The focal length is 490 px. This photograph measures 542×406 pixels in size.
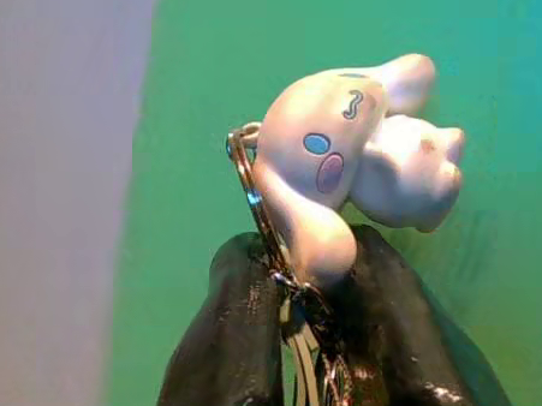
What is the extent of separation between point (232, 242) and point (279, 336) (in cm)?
2.7

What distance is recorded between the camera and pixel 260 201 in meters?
0.09

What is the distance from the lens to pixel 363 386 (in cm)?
6.9

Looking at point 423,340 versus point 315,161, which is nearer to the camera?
point 423,340

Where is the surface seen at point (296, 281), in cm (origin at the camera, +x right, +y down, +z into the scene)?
(0.4, 1.3, 8.1)

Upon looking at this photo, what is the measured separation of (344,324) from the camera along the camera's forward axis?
0.08m

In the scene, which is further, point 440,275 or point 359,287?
point 440,275

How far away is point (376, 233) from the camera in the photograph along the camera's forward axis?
0.09 meters

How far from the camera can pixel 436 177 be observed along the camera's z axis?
91mm

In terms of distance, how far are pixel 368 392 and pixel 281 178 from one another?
38 mm

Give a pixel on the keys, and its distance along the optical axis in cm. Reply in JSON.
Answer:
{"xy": [305, 339], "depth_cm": 8.2}

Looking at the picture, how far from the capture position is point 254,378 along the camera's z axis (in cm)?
6.0

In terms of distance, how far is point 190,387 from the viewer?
0.202ft

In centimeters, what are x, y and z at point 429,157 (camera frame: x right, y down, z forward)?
(3.0, -0.8, 9.1)

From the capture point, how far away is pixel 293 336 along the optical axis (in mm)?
83

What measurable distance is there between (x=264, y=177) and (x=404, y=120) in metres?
0.03

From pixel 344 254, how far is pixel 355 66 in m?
0.07
